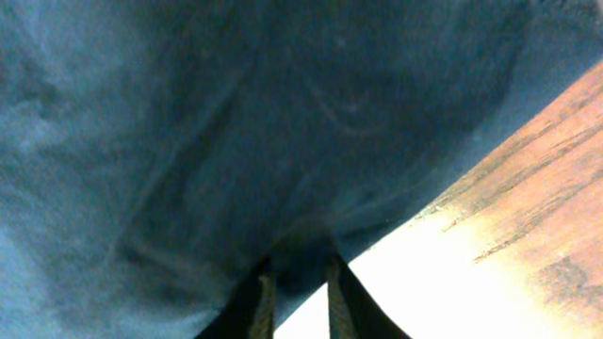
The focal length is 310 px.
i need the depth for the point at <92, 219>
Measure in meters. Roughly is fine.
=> 0.10m
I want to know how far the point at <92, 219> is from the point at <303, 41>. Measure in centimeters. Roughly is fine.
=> 9cm
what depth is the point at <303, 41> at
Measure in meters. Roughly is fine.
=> 0.09m
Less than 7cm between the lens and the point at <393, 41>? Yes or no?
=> no
